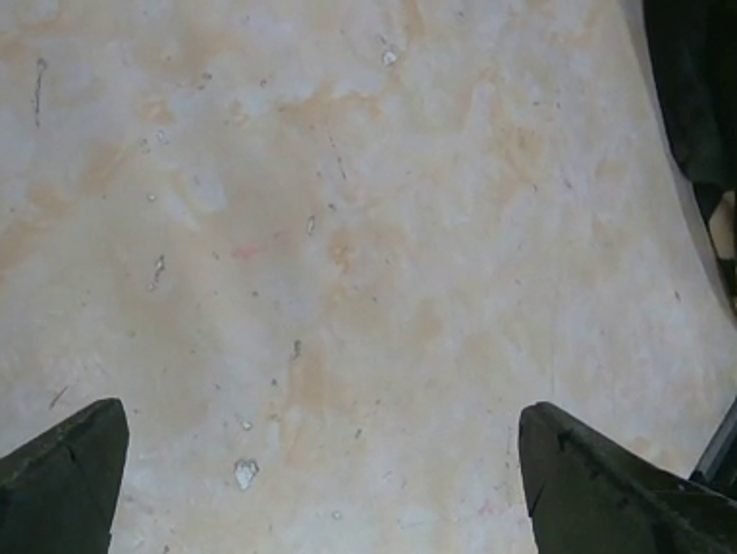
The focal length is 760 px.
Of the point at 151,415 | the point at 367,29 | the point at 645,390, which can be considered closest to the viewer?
the point at 151,415

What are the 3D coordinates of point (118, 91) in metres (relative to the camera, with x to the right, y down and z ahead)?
(-0.071, -0.052, 0.212)

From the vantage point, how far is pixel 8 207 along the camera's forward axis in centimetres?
18.4

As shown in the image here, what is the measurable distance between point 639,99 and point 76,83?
344 millimetres

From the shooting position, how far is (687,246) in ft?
1.517

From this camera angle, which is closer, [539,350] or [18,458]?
[18,458]

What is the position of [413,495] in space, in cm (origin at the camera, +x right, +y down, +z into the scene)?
(1.6, 7.8, 26.6)

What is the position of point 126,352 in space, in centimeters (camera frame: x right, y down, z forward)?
(-6.5, 2.0, 19.9)

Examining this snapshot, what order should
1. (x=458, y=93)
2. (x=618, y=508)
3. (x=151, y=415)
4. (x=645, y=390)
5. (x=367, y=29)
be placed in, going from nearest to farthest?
(x=618, y=508) → (x=151, y=415) → (x=367, y=29) → (x=458, y=93) → (x=645, y=390)

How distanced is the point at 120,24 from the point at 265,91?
0.170 feet

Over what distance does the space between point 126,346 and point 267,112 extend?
0.094 m

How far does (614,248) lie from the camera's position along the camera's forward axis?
400 millimetres

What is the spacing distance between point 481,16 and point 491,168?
0.237 feet

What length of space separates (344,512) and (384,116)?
14.6cm

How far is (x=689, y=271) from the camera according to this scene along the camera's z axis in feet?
1.505

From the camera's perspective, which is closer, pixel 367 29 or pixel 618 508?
pixel 618 508

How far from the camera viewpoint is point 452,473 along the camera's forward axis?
28.2 cm

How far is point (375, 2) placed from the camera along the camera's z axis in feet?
0.982

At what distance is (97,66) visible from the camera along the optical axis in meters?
0.209

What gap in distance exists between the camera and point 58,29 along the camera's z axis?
20.3 centimetres

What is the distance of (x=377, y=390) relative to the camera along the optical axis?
0.262m

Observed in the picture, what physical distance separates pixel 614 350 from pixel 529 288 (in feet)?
0.243

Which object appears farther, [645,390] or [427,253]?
[645,390]
